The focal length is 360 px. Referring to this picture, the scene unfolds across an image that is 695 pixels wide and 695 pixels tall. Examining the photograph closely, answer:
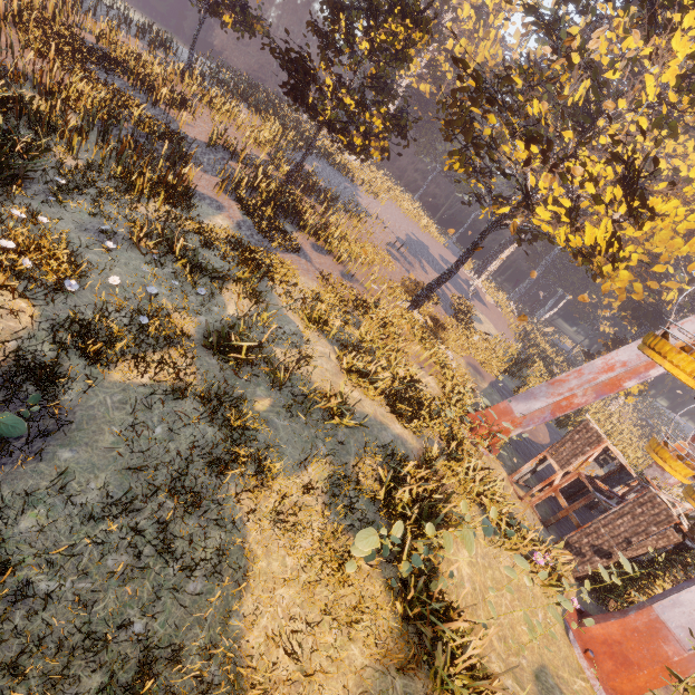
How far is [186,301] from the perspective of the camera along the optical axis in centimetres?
990

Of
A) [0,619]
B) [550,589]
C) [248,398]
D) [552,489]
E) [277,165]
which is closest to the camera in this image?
[0,619]

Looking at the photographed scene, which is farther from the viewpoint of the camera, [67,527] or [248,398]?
[248,398]

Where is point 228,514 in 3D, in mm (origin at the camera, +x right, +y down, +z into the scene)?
(-2283, 3195, 6790)

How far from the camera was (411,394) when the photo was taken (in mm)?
13630

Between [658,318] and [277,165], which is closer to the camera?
[277,165]

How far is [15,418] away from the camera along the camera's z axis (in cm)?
468

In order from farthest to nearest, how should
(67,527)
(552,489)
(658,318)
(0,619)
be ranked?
(658,318) > (552,489) > (67,527) > (0,619)

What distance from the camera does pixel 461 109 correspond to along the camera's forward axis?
17.5 m

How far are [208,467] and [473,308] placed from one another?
105 feet

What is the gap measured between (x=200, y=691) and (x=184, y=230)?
12.6m

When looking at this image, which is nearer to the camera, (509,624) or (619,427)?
(509,624)

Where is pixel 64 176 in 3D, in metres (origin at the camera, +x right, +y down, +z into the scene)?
(-8.47, -5.10, 10.64)

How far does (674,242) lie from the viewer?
16.4m

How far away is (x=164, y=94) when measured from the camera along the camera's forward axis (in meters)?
20.9

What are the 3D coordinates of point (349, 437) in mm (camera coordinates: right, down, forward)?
(58, 2610, 10301)

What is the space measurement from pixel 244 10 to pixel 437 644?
31.6m

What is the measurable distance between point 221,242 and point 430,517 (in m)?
12.2

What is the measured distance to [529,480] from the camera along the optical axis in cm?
1672

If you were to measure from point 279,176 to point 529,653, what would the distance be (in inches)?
1050

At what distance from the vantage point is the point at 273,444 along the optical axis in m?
8.18

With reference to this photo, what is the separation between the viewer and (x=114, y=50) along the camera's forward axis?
836 inches

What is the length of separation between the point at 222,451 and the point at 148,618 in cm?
297
